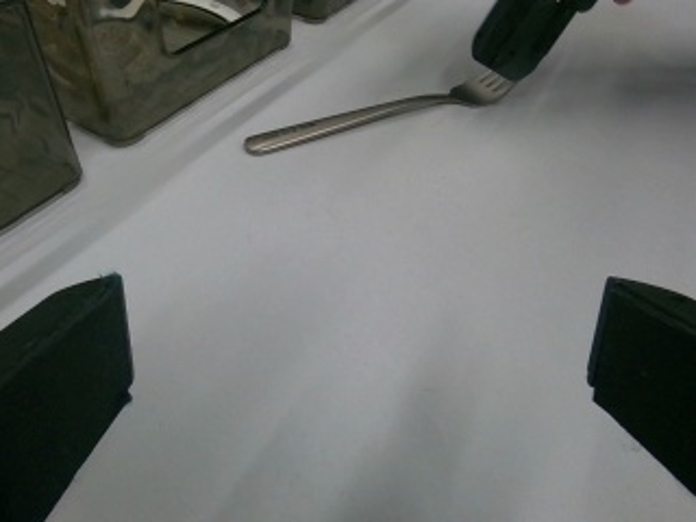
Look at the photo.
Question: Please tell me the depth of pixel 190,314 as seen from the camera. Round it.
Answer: 16 cm

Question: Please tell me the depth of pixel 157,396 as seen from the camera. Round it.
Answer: 14 cm

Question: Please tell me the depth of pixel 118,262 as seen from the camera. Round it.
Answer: 17 cm

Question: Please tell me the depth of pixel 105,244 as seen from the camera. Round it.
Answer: 18 cm

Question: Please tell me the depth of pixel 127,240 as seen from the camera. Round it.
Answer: 18 cm

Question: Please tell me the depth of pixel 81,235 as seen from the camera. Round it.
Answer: 18 cm

